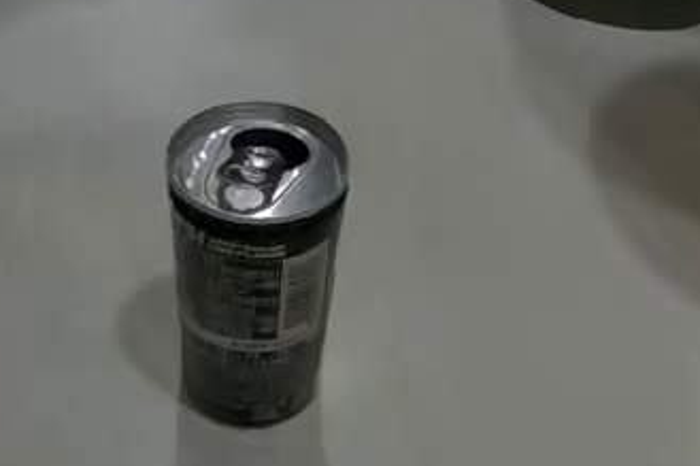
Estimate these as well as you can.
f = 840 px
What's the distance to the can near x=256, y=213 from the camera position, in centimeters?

21.8 centimeters

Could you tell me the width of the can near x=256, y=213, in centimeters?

4.5 centimeters

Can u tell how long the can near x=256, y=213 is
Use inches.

4.2 inches

